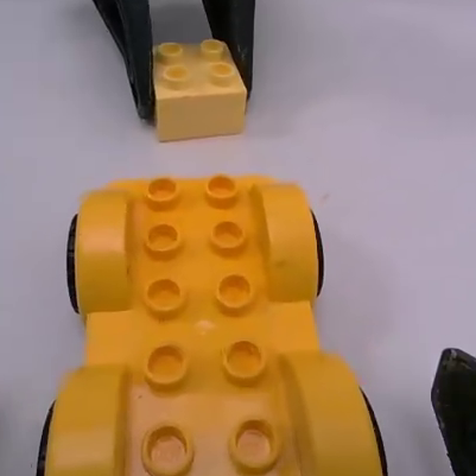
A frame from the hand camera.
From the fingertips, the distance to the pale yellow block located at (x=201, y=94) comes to 10.0 centimetres.
